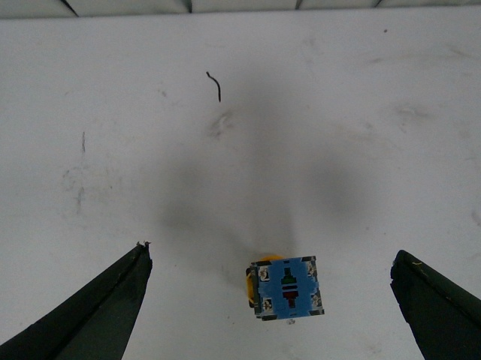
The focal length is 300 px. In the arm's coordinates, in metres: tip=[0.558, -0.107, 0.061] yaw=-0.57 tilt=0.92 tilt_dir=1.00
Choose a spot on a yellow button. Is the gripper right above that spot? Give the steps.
Yellow button: pixel (290, 288)
Going straight down, the gripper lands at: (254, 270)
Gap right in the image: about 0.019 m
Gap up in the image: about -0.009 m
Image right, in the arm's axes = (cos(yaw), sin(yaw)) = (cos(-0.57), sin(-0.57)) = (0.842, -0.540)
Image up, in the arm's axes = (-sin(yaw), cos(yaw)) = (0.540, 0.842)
Move = gap right * image right + gap up * image up = 0.019 * (0.842, -0.540) + (-0.009) * (0.540, 0.842) = (0.011, -0.018) m
Goal = tip + move = (0.558, -0.107) + (0.011, -0.018) = (0.569, -0.125) m
Distance to move = sqrt(0.011^2 + (-0.018)^2) = 0.021 m
Lined up (within 0.02 m)? 0.021 >= 0.02, so no
